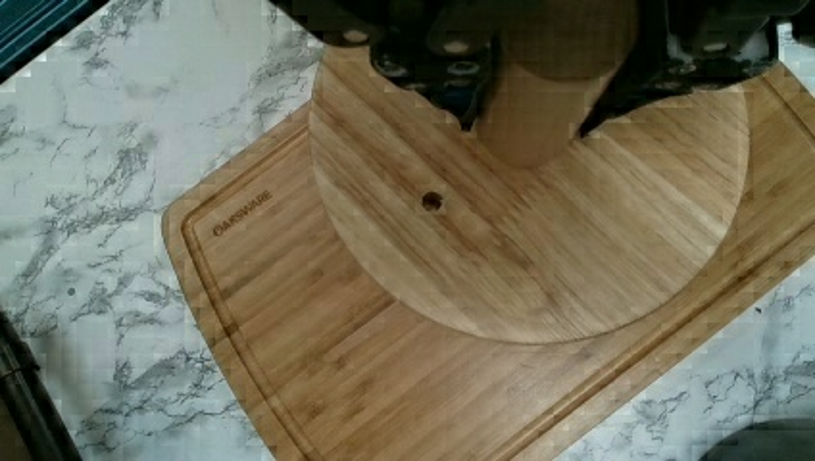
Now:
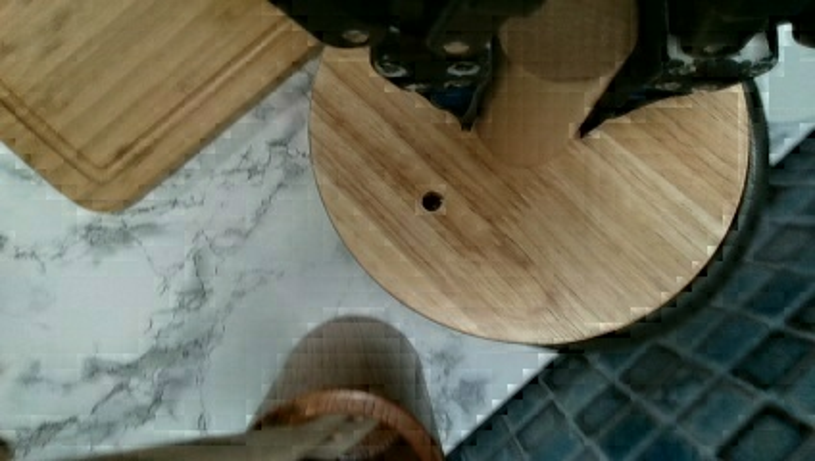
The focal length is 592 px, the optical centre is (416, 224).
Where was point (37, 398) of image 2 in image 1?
out of view
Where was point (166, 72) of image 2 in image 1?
[454, 438]
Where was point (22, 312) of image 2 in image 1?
out of view
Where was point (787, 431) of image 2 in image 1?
out of view
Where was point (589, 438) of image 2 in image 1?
out of view
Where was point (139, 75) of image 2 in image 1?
[429, 440]
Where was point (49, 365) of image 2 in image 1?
out of view
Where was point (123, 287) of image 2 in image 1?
out of view
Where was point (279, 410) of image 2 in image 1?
out of view
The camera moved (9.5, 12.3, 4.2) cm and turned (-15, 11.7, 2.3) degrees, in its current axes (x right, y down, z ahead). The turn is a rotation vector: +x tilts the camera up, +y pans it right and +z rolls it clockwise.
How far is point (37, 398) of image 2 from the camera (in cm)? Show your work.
Match in image 1: out of view, so can't triangulate
Depth ≈ 37.0 cm
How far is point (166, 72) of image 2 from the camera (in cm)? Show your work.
Match in image 1: (454, 438)
Lens distortion: small
Corrected for the turn = (454, 438) rotated by (15, -11.7, -2.3) degrees = (338, 276)
Shift in y = 276 − 72 = 204 px
Pixels from centre = 276 − 224 = 52 px
Depth = (focal length × move down − pixels from centre × move ahead) / shift = (592 × 12.3 − 52 × 4.2) / 204 = (7281.6 − 218.4) / 204 = 7063.2 / 204 = 34.6 cm
